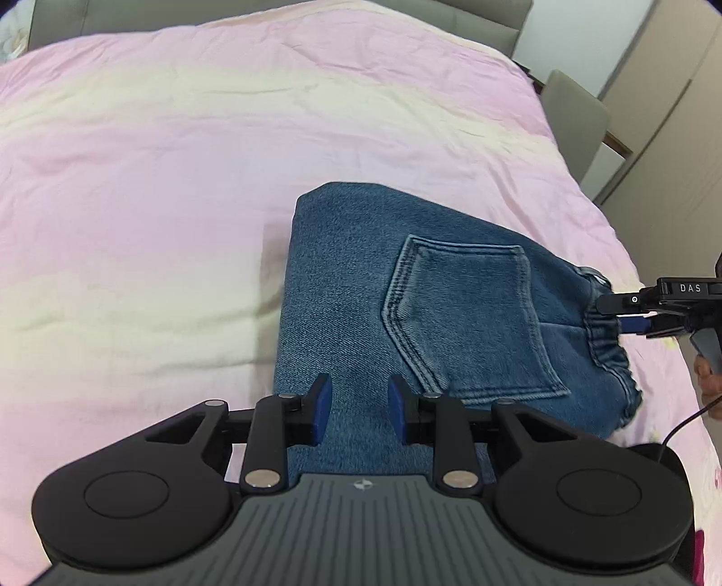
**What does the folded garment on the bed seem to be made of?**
Denim

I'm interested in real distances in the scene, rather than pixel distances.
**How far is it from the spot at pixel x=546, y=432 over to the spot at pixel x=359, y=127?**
19.5 inches.

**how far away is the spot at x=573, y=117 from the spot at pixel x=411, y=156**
42.6 inches.

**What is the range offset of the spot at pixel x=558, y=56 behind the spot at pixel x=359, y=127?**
27.4 inches.

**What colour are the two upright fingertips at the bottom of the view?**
Dark navy blue

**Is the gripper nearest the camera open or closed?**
It is open, with a gap between its two fingers.

